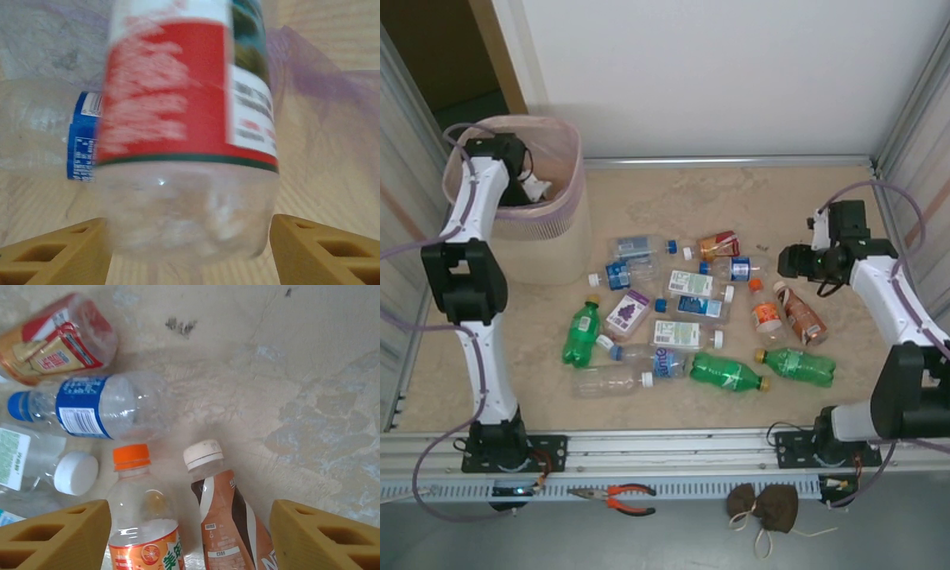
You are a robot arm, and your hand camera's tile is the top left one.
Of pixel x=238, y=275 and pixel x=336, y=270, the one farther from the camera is pixel x=238, y=275.
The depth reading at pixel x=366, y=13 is 0.167 m.
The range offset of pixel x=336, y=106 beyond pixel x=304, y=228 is 0.120 m.
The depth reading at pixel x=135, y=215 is 0.074 m.
